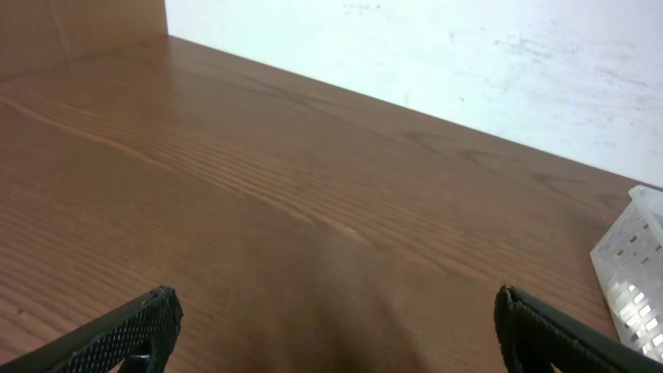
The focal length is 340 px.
Find the depth of the spot at pixel (573, 170). A rough figure will do. Spell it out. five hundred thirty millimetres
Find the depth of the spot at pixel (503, 127). A rough figure will do. Spell it out. five hundred sixty-six millimetres
Find the depth of the spot at pixel (256, 165). A rough figure will do. Spell it out. three hundred ninety-four millimetres
Find the depth of the spot at pixel (67, 108). A rough figure will do. Spell it out. four hundred fifteen millimetres
Find the depth of the spot at pixel (332, 67). A rough figure will do. Spell it out. six hundred three millimetres
Find the depth of the spot at pixel (489, 143). A rough figure will do. Spell it out. five hundred forty-nine millimetres
